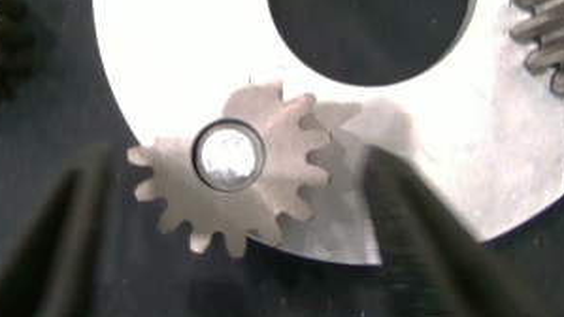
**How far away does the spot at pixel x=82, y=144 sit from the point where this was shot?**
15.8 cm

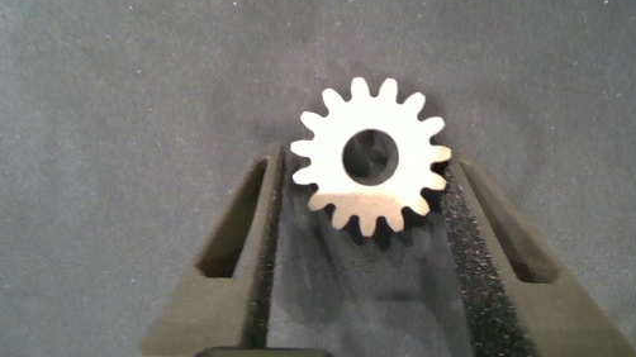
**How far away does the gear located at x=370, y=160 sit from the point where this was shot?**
13.3 cm

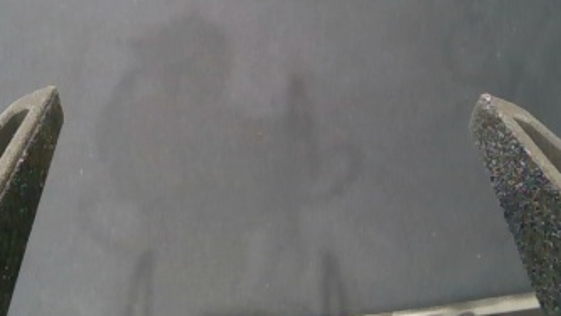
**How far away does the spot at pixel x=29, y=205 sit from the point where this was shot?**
10.1 cm

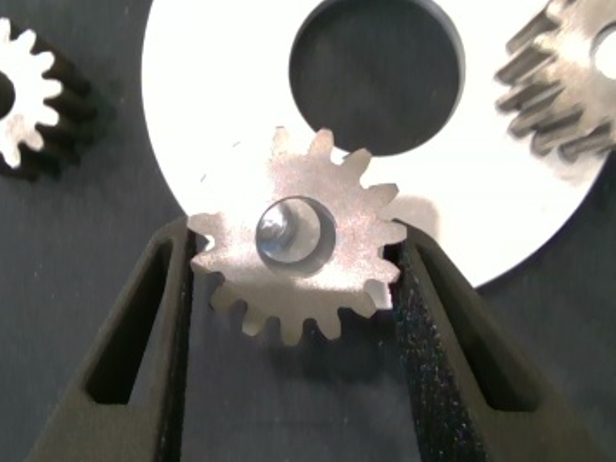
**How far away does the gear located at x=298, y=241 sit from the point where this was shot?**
11.3 cm

